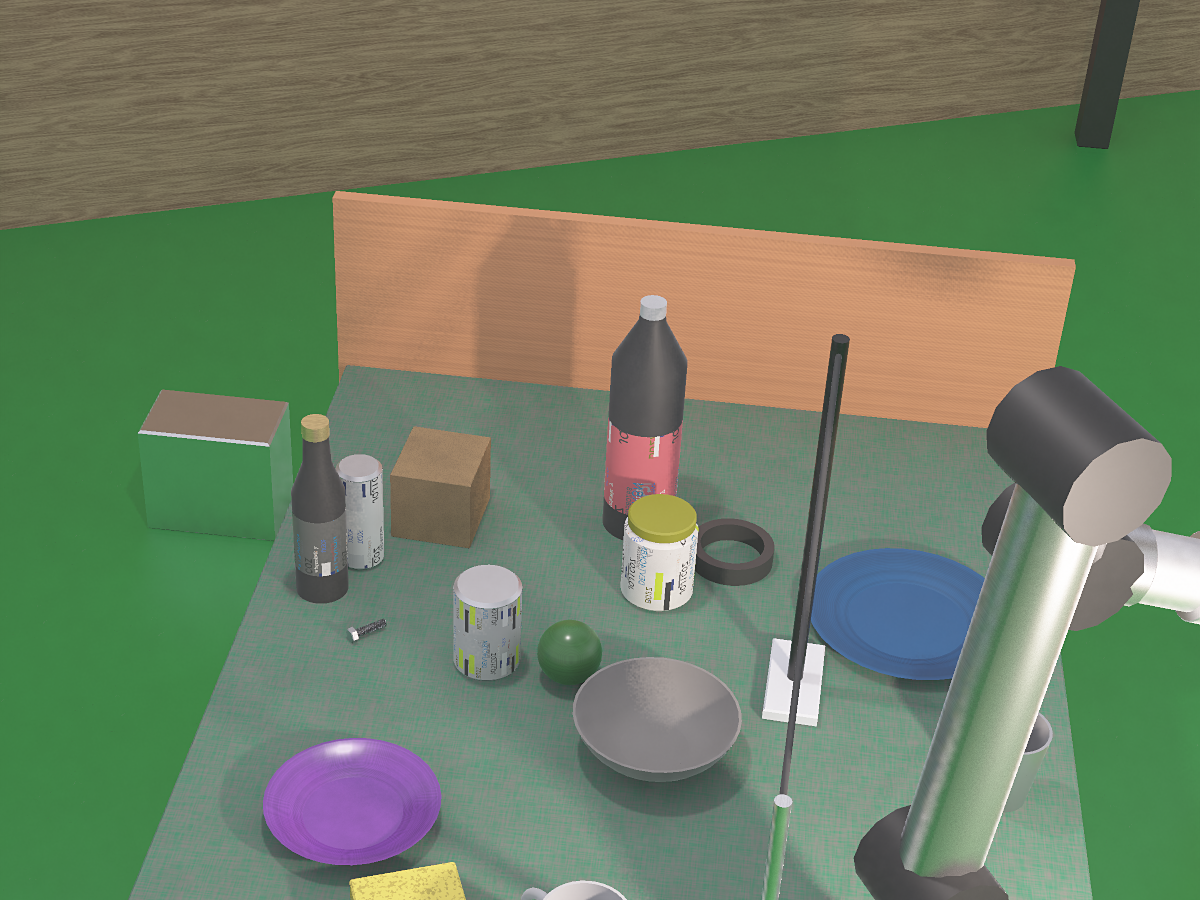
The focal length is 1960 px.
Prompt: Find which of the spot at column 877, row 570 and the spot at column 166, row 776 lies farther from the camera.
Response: the spot at column 166, row 776

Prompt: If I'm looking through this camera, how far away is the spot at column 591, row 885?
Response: about 1.78 m

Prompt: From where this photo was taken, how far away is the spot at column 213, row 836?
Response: about 1.94 m

